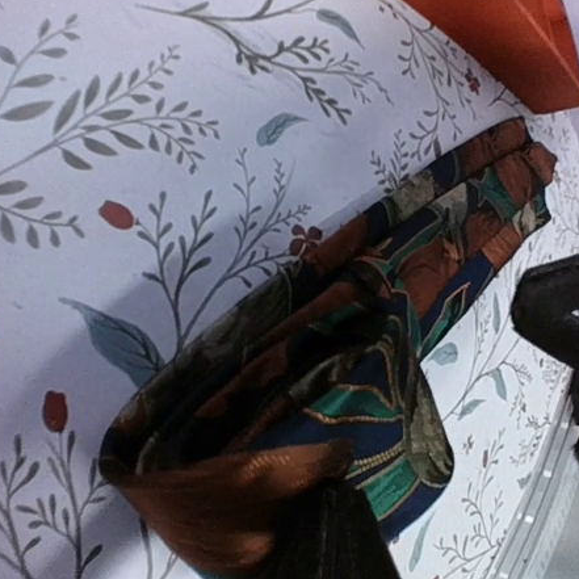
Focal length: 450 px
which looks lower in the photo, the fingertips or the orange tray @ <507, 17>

In the photo, the fingertips appear lower than the orange tray @ <507, 17>.

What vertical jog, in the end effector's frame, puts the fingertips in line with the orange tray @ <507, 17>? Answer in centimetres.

Go 13.0 cm up.

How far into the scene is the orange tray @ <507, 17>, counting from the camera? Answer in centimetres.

Approximately 20.9 cm.

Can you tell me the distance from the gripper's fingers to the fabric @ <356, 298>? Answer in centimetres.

Estimated at 6.6 cm.

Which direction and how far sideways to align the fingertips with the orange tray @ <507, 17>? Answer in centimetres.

Just about 9.5 cm to the right.

